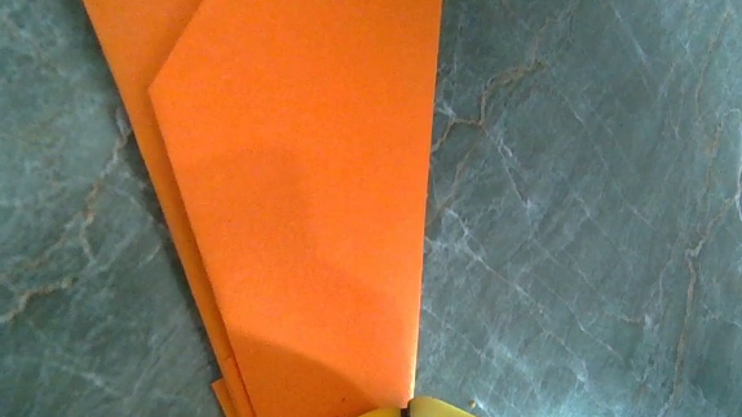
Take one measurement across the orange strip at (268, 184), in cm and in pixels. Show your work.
Real size ≈ 4.5 cm
Opposite edges: (177, 178), (425, 196)
Size in pixels = √((425 - 177)² + (196 - 178)²) = 249 px
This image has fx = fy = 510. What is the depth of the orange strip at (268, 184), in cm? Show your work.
Distance = focal length × real size / size in pixels = 510 × 4.5 / 249 = 9.2 cm
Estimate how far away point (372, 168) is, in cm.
9.3
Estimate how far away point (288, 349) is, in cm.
8.3
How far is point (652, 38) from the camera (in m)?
0.17
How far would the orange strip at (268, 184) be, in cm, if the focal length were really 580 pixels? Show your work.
Distance = focal length × real size / size in pixels = 580 × 4.5 / 249 = 10.5 cm
